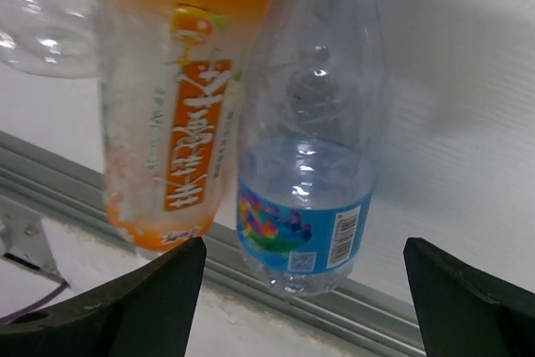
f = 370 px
Query: Sweeping across the image from its left edge, which of the blue-capped bottle located at (x=315, y=113) or the orange label located at (x=203, y=80) would the gripper draw level with first?
Result: The orange label
Query: Were the blue-capped bottle located at (x=315, y=113) and the orange label located at (x=203, y=80) swapped, would the camera then see the orange label located at (x=203, y=80) to the left or right of the blue-capped bottle located at (x=315, y=113)?
Result: Right
Query: If you swept your eyes up from the bottom edge of the picture, which of the blue-capped bottle located at (x=315, y=113) or the blue label located at (x=291, y=240) would you come to first?
Result: The blue label
Query: Printing this photo line by line beginning at the top, would the blue label located at (x=291, y=240) start printing later than the orange label located at (x=203, y=80)?
Result: Yes
